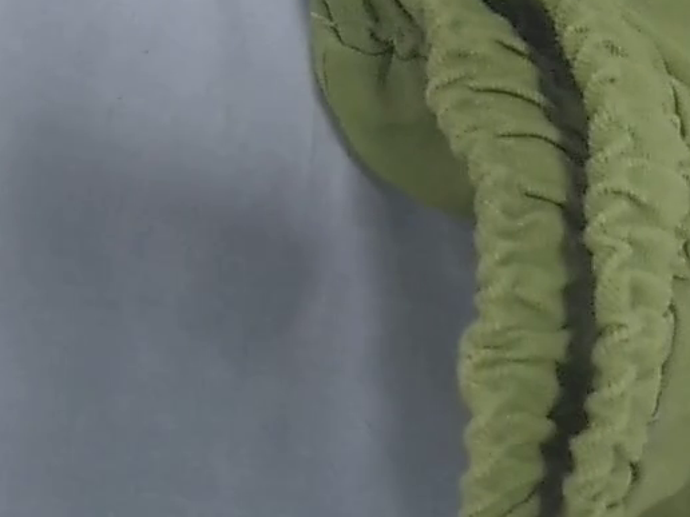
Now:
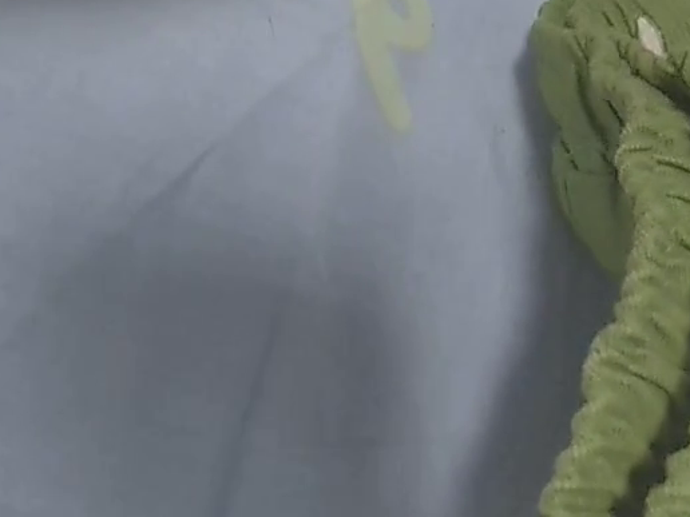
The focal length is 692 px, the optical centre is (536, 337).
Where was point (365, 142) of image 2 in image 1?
out of view
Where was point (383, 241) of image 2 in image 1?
[66, 73]
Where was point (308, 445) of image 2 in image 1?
out of view
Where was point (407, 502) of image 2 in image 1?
[96, 374]
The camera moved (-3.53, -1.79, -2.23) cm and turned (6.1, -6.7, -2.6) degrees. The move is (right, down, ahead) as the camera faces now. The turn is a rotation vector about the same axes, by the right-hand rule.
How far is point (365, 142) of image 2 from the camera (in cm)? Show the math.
Same point in image 1: out of view, so can't triangulate
Depth ≈ 13.5 cm
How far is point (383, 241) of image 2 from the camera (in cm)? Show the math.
Same point in image 1: (66, 73)
Lens distortion: too large to triangulate
Depth ≈ 13.5 cm
